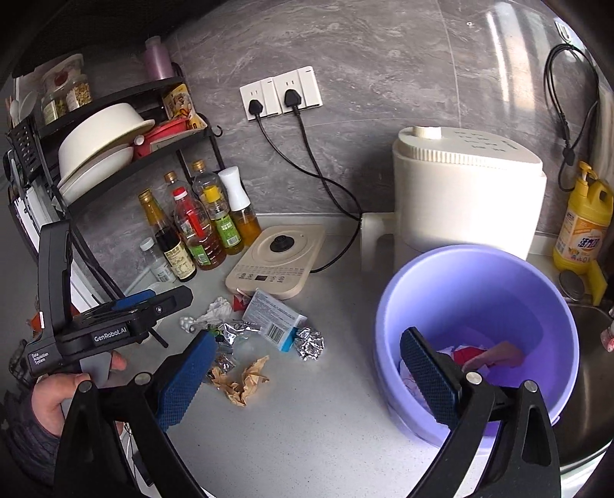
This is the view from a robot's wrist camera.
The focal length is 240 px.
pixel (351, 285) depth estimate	0.420 m
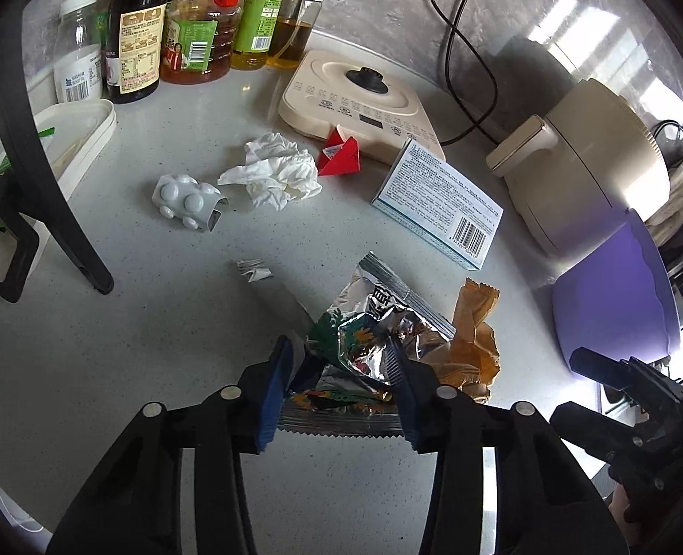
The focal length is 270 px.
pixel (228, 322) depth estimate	0.129 m
